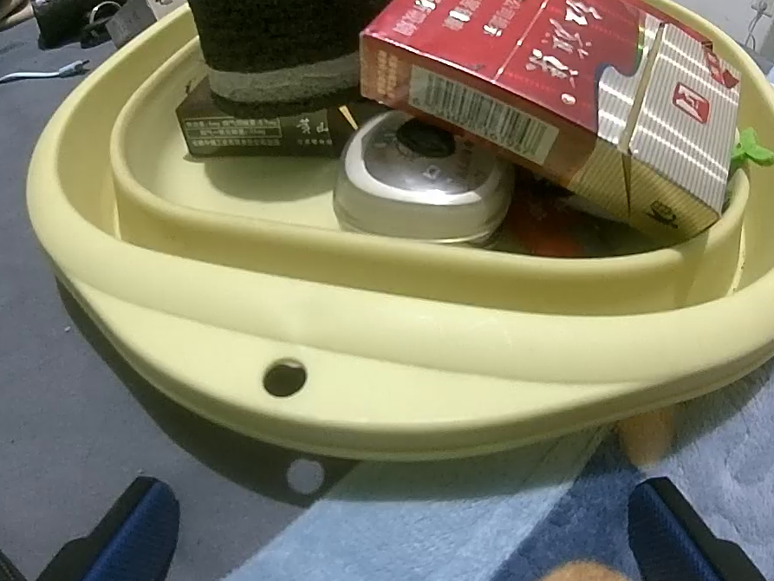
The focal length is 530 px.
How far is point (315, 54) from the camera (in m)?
0.13
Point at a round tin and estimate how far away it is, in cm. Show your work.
Location: (424, 186)
Opposite edges: (341, 164), (509, 198)
Size in the image = sqrt((509 - 341)**2 + (198 - 164)**2) = 171 px
Real size ~ 4.3 cm
Depth = focal length * real size / size in the image = 530 * 4.3 / 171 = 13.3 cm
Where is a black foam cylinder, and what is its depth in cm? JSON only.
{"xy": [294, 9], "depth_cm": 12.0}
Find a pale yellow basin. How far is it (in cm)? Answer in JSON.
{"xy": [424, 360], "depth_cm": 8.9}
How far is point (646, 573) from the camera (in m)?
0.09
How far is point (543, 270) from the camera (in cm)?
10.5
